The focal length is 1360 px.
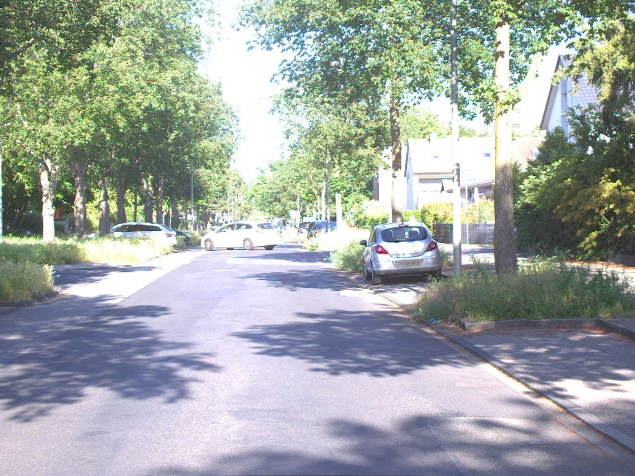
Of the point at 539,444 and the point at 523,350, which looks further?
the point at 523,350

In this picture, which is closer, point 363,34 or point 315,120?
point 363,34

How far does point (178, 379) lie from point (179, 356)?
2.35 m

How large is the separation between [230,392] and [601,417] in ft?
10.7

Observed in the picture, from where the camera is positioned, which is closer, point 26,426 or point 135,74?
point 26,426

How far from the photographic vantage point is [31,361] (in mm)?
15303

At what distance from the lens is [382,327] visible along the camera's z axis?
19.8m

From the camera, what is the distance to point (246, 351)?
51.0 ft

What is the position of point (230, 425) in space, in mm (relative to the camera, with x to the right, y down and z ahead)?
(-641, 1379, 10046)

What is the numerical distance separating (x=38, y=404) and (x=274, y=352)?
15.0 ft

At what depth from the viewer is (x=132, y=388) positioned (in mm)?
12239

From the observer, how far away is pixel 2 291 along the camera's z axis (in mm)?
26353

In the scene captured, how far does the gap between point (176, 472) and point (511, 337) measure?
10.5 meters

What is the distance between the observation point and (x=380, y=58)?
37.2 m

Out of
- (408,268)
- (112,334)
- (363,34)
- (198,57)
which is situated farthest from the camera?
(198,57)

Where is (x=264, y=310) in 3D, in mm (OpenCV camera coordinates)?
(-866, 1189, 22434)

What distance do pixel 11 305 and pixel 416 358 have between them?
12617mm

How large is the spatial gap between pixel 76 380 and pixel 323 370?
98.8 inches

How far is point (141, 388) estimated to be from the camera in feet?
40.0

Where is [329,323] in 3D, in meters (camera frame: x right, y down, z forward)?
(0.17, 1.26, 20.08)

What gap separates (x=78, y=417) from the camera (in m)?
10.6

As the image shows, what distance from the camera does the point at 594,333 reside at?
17.9 metres

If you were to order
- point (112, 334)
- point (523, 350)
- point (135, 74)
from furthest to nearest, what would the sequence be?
1. point (135, 74)
2. point (112, 334)
3. point (523, 350)
